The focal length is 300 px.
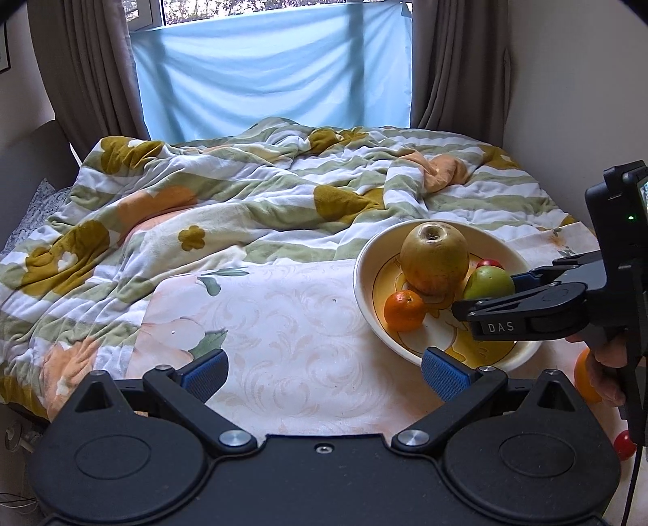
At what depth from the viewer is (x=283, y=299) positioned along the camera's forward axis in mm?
304

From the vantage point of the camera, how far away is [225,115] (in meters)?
1.232

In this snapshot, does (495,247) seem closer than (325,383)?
No

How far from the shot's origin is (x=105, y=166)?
75.8cm

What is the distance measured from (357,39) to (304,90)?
1.187 ft

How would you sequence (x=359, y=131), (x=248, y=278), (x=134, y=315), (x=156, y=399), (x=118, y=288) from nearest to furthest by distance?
(x=156, y=399)
(x=248, y=278)
(x=134, y=315)
(x=118, y=288)
(x=359, y=131)

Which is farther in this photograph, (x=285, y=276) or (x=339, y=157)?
(x=339, y=157)

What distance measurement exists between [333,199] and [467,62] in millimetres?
1030

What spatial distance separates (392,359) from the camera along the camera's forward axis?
251 mm

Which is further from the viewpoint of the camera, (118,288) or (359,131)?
(359,131)

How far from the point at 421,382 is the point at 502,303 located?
0.098m

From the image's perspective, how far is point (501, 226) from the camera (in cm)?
61.5

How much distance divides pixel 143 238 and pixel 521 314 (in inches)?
29.51

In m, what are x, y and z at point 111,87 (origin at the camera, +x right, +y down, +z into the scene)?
(-0.916, -0.844, 0.847)

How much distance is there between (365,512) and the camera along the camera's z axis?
41 millimetres

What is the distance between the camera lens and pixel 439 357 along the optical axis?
124 millimetres

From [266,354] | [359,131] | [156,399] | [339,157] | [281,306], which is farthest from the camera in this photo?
[359,131]

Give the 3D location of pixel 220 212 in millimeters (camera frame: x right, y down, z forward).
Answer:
(-244, -166, 668)

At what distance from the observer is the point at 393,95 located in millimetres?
1245

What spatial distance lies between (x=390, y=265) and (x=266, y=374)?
0.170 m

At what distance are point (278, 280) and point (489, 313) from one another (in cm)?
21.6

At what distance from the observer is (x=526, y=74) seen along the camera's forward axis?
2.610 ft

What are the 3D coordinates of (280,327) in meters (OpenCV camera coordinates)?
(-0.042, 0.042, 0.281)
